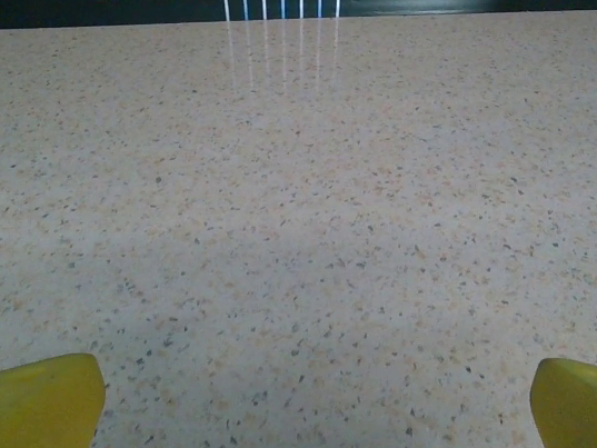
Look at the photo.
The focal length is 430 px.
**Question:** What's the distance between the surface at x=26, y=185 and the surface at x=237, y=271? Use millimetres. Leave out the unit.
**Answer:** 146

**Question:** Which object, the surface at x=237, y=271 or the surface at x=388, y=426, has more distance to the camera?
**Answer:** surface at x=237, y=271

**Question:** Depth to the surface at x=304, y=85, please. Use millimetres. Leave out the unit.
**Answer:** 339

